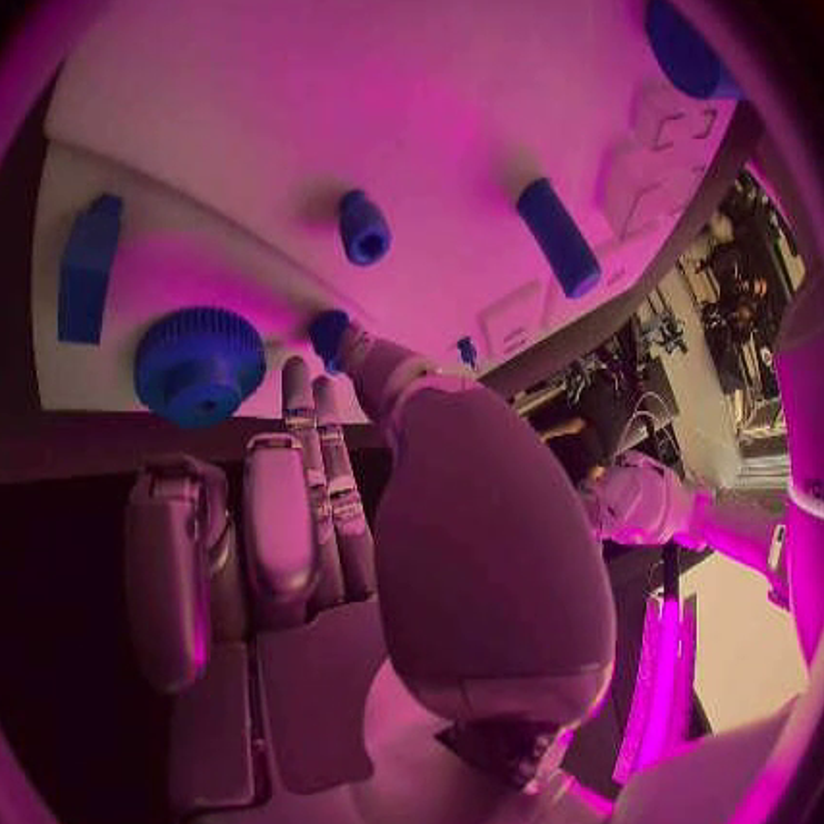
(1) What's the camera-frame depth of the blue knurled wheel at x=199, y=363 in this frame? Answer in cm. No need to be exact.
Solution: 9
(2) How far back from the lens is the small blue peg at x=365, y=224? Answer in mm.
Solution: 57
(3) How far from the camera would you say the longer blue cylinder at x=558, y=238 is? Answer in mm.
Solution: 69
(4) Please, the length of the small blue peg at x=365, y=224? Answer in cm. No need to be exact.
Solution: 2
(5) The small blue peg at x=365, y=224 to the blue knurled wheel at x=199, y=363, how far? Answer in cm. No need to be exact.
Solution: 8
